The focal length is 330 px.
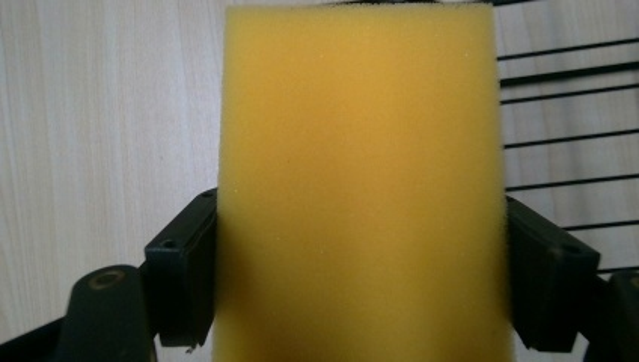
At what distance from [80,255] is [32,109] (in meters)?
0.09

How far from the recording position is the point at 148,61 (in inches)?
7.14

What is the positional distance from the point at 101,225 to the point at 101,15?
0.390ft

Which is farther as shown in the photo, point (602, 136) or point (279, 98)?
point (602, 136)

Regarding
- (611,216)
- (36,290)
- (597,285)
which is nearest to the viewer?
(597,285)

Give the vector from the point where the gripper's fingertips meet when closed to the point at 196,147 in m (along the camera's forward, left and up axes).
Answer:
(0.063, 0.075, 0.025)

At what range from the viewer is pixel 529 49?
164 millimetres

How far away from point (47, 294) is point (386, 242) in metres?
0.20

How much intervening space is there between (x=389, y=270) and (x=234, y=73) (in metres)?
0.06

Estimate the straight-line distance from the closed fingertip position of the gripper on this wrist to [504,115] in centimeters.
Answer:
10.5

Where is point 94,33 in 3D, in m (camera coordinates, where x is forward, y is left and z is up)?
(0.185, 0.128, 0.084)

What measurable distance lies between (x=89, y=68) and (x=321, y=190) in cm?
18.3

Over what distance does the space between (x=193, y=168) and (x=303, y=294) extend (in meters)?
0.12

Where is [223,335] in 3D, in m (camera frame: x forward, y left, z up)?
(0.074, 0.021, -0.035)

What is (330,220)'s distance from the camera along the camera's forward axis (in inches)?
2.89

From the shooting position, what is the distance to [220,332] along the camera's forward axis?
7.4 cm

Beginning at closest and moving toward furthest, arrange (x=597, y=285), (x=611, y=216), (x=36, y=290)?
1. (x=597, y=285)
2. (x=611, y=216)
3. (x=36, y=290)

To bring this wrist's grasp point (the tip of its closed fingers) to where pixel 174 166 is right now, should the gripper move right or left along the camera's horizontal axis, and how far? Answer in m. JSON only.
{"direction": "left", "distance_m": 0.087}

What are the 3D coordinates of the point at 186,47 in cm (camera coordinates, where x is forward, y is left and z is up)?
(18.0, 7.3, 7.4)

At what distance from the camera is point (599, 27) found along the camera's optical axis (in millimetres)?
162

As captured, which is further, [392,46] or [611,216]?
[611,216]

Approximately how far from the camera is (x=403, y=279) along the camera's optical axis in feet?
0.24

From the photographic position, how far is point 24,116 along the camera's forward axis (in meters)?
0.18

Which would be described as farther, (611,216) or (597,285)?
(611,216)

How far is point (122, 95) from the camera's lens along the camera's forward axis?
181 mm

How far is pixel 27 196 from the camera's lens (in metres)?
0.18

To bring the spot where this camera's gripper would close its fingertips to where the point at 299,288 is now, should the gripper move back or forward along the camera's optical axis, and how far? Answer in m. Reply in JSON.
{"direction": "back", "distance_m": 0.040}
